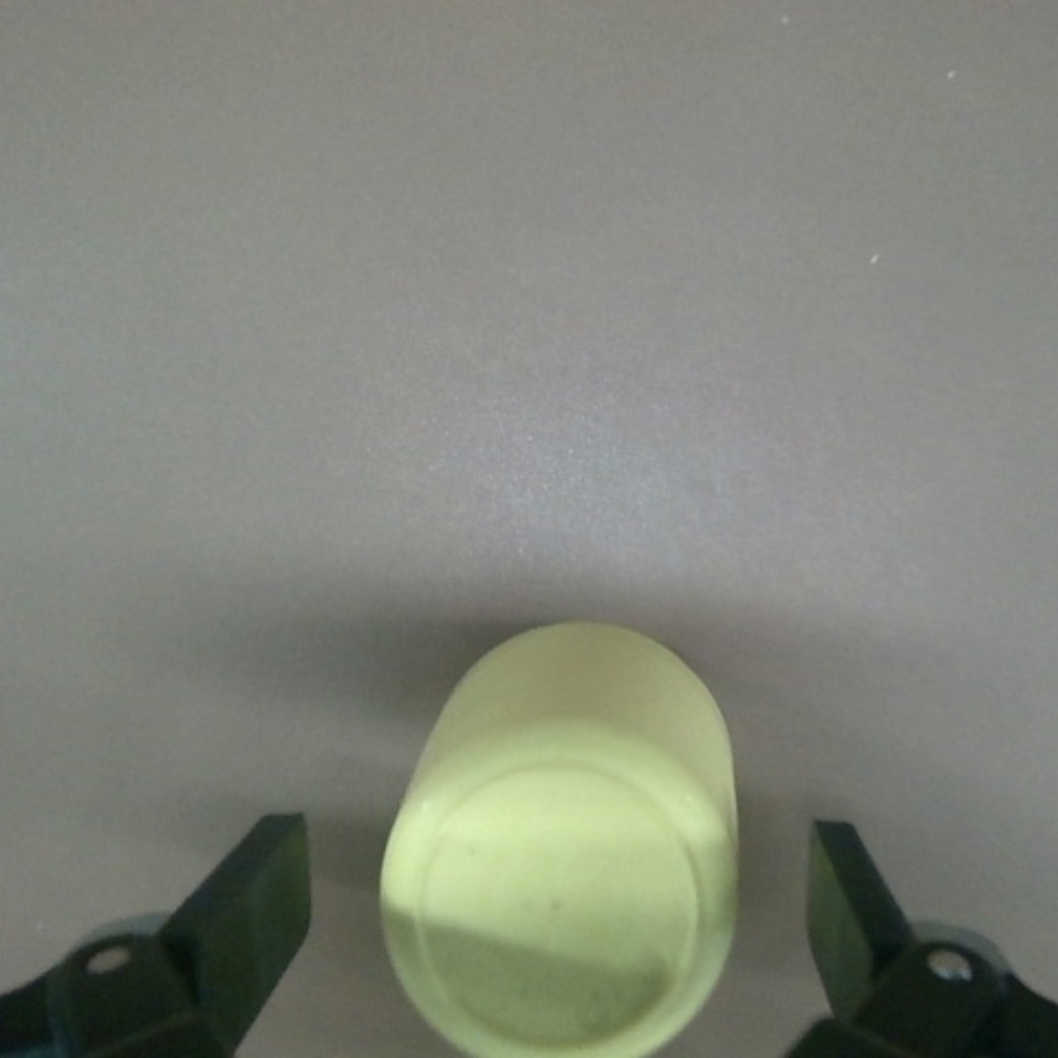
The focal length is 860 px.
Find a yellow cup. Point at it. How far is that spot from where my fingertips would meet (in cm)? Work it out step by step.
Where the fingertips would meet: pixel (566, 843), depth ≈ 16.4 cm
Yellow cup: pixel (576, 836), depth ≈ 12.7 cm
Ahead = object depth − fingertip depth = 12.7 − 16.4 = -3.7 cm
Right of the fingertips ≈ 0.4 cm
Down from the fingertips ≈ -1.4 cm
Total distance = √(ahead² + right² + down²) = √((-3.7)² + 0.4² + (-1.4)²) = 4.0 cm
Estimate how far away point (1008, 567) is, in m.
0.213
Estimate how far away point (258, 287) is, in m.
0.214
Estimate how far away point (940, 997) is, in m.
0.099
